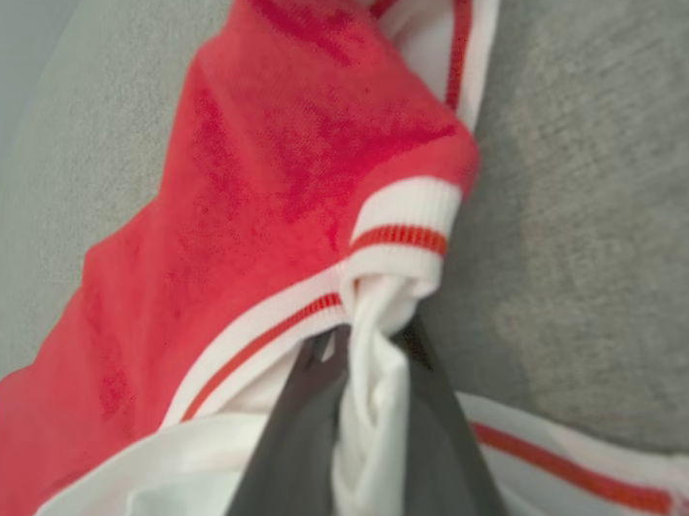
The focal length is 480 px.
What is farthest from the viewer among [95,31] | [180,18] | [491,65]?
[95,31]

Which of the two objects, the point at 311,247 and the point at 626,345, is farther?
the point at 311,247

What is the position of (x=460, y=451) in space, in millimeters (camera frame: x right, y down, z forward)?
(15, 25, 62)

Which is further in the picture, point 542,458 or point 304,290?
point 304,290

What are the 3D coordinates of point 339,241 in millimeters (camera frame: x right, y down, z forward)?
(-1, -3, 96)

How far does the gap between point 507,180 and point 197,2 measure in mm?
129

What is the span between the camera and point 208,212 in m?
0.113

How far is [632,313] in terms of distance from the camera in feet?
0.218

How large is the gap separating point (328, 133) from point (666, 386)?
6.8 cm

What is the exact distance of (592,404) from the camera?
0.069 meters

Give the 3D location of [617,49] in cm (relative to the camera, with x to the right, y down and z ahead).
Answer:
(4.0, -3.1, 7.0)

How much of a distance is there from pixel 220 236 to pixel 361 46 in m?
0.054

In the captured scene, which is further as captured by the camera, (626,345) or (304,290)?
(304,290)

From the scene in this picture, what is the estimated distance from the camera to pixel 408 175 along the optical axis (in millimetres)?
81

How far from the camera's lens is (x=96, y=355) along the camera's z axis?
0.165m

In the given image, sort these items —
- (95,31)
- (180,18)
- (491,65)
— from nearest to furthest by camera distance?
(491,65) → (180,18) → (95,31)

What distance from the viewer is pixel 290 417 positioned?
0.230 feet

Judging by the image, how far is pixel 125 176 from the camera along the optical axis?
0.188 metres

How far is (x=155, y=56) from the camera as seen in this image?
0.579 ft

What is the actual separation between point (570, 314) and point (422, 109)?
0.042 m

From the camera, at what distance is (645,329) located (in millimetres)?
65

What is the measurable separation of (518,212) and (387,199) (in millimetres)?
22

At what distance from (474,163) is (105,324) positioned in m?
0.138
